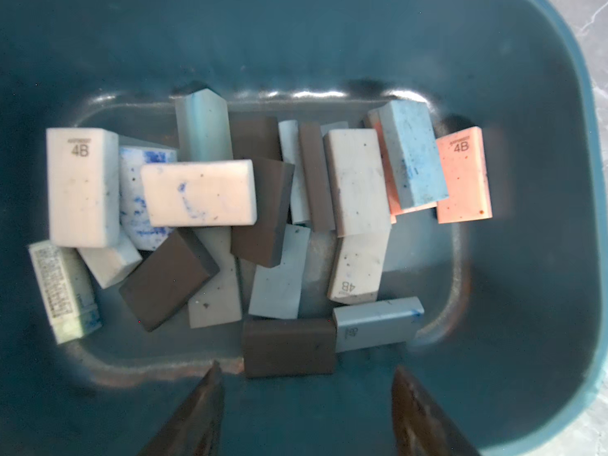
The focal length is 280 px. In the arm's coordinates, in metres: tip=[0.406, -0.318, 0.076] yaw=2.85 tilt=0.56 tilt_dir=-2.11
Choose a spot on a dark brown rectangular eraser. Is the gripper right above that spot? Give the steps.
Dark brown rectangular eraser: pixel (287, 346)
Where the gripper would land: (299, 344)
Error right in the picture ≈ -0.005 m
Error up in the picture ≈ 0.000 m
Picture right, in the arm's axes = (cos(yaw), sin(yaw)) = (cos(2.85), sin(2.85)) = (-0.958, 0.287)
Picture up, in the arm's axes = (-sin(yaw), cos(yaw)) = (-0.287, -0.958)
Move = error right × picture right + error up × picture up = -0.005 × (-0.958, 0.287) + 0.000 × (-0.287, -0.958) = (0.005, -0.001) m
New position = tip + move = (0.406, -0.318) + (0.005, -0.001) = (0.411, -0.319) m
Length of the move = √(0.005² + (-0.001)²) = 0.005 m
Lined up (within 0.02 m)? 0.005 < 0.02, so yes
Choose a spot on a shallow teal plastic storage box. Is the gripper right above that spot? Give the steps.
Shallow teal plastic storage box: pixel (544, 281)
Where the gripper would land: (299, 344)
Error right in the picture ≈ 0.104 m
Error up in the picture ≈ 0.029 m
Picture right, in the arm's axes = (cos(yaw), sin(yaw)) = (cos(2.85), sin(2.85)) = (-0.958, 0.287)
Picture up, in the arm's axes = (-sin(yaw), cos(yaw)) = (-0.287, -0.958)
Move = error right × picture right + error up × picture up = 0.104 × (-0.958, 0.287) + 0.029 × (-0.287, -0.958) = (-0.108, 0.002) m
New position = tip + move = (0.406, -0.318) + (-0.108, 0.002) = (0.298, -0.316) m
Length of the move = √((-0.108)² + 0.002²) = 0.108 m
Lined up (within 0.02 m)? 0.108 ≥ 0.02, so no
